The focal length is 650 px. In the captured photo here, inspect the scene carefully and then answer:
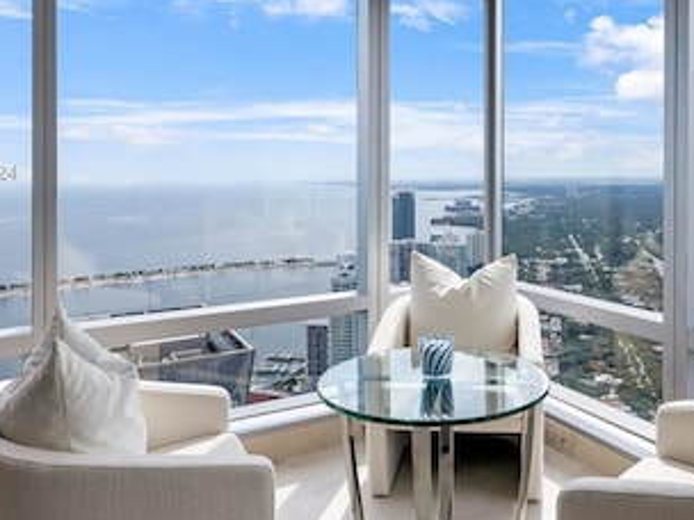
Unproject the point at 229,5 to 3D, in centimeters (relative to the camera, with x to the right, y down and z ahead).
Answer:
(-60, -135, 339)

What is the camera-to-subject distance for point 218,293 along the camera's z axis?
11.6ft

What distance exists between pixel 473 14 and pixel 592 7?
921 mm

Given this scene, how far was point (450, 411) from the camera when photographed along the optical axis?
6.69 feet

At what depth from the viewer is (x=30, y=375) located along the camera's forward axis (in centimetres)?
188

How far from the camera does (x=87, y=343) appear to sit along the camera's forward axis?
227 centimetres

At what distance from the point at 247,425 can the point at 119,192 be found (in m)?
1.31

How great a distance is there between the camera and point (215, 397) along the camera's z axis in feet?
8.33

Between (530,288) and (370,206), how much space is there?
1.04m

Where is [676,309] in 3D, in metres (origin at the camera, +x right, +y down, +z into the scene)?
(1.43, 0.22, 2.66)

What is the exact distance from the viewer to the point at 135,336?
3.34 meters

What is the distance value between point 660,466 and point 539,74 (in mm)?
2278

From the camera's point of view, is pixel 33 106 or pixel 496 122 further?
pixel 496 122

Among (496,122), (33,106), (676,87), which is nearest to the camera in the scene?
(676,87)

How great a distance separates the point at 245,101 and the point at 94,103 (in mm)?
706

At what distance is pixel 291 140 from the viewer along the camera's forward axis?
3631 mm

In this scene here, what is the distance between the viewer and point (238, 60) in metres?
3.45

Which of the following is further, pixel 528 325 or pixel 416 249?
pixel 416 249

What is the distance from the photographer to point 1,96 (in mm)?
3048

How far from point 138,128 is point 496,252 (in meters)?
2.13

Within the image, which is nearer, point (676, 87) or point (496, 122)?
point (676, 87)

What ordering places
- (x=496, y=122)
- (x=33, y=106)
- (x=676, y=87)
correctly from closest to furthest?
(x=676, y=87) → (x=33, y=106) → (x=496, y=122)

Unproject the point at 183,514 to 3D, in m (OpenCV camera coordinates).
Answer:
(-0.36, 0.59, 1.71)
